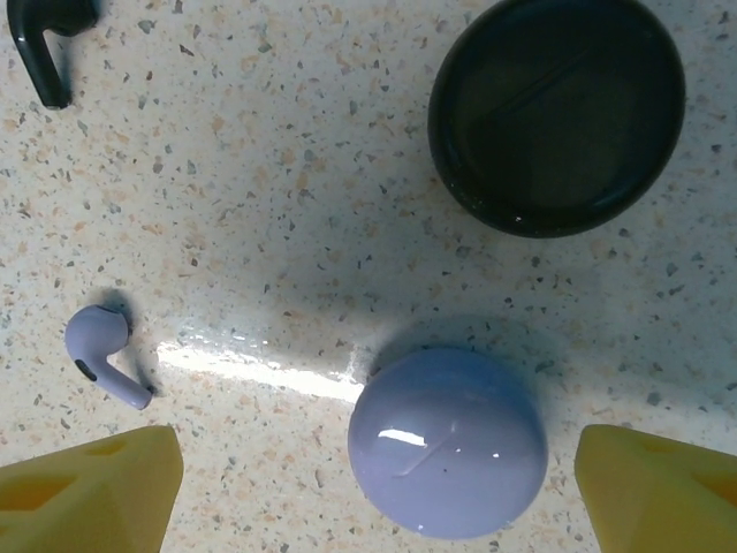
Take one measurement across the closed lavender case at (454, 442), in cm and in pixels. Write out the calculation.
Physical size ≈ 4.9 cm
Edge pixels: (348, 442), (546, 442)
Size in pixels = 546 - 348 = 198 px
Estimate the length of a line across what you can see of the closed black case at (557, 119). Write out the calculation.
Physical size ≈ 4.8 cm
Edge pixels: (428, 119), (683, 119)
Size in pixels = 683 - 428 = 255 px
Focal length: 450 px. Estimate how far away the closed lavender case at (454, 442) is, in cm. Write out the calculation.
Distance from the camera = focal length × physical size / size in pixels = 450 × 4.9 / 198 = 11.1 cm
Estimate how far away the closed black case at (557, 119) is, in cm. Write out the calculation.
Distance from the camera = focal length × physical size / size in pixels = 450 × 4.8 / 255 = 8.5 cm
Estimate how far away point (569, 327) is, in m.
0.113
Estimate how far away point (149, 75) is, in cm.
11.5
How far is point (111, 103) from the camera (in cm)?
11.8
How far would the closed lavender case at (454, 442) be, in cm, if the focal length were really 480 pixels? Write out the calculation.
Distance from the camera = focal length × physical size / size in pixels = 480 × 4.9 / 198 = 11.9 cm
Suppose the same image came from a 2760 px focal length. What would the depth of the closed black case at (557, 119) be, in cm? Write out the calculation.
Distance from the camera = focal length × physical size / size in pixels = 2760 × 4.8 / 255 = 52.0 cm
